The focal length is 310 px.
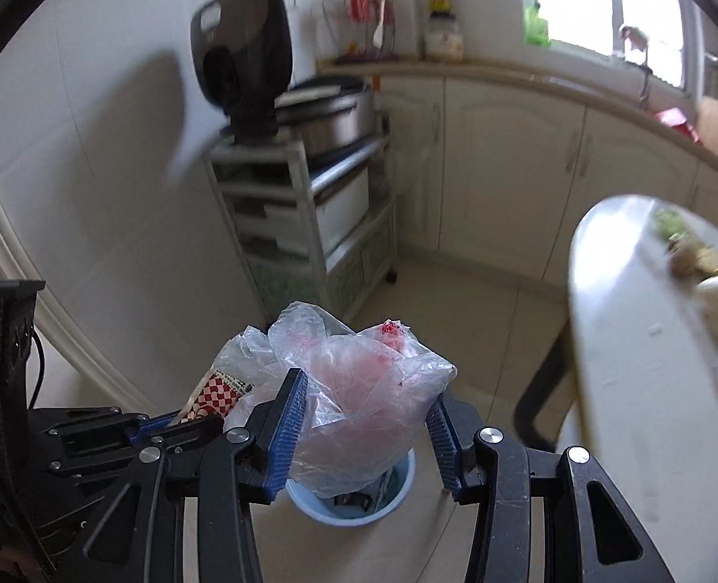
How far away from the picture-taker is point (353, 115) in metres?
0.59

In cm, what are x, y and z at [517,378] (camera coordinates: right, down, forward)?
(47.8, 25.9, 80.9)

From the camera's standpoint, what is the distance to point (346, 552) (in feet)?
1.70

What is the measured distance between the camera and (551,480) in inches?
2.29

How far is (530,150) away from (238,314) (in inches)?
39.59

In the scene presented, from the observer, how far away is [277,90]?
0.44 m

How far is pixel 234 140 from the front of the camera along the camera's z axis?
22.74 inches

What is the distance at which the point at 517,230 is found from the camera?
90.4cm

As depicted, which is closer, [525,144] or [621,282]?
[621,282]

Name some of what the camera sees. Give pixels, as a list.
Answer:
- white bench [652, 377]
- crumpled clear plastic bag [349, 393]
- bright window [613, 22]

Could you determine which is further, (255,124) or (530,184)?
(530,184)

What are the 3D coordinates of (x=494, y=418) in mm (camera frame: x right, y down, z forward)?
(375, 349, 735)

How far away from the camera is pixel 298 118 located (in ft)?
1.66

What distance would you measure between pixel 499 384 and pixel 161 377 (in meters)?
0.96

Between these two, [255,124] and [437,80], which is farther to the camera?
[437,80]

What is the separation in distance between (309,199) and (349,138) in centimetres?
18.4

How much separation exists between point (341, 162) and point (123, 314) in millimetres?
611

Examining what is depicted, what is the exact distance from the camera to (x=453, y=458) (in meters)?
0.07
